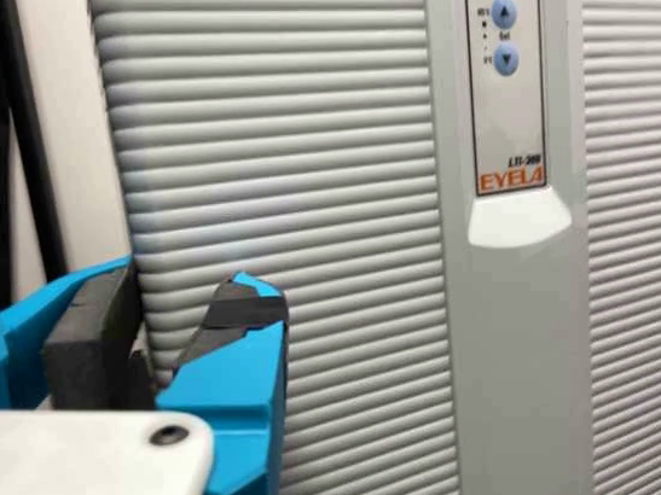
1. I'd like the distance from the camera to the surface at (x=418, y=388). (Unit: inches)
9.3 in.
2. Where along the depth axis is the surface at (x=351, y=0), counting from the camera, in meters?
0.203 m.
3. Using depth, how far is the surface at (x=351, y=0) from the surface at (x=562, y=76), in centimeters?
10.8 cm.
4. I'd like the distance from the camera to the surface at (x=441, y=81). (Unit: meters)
0.221 m.
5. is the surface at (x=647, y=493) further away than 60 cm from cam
No.
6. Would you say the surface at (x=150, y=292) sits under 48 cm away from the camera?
Yes.
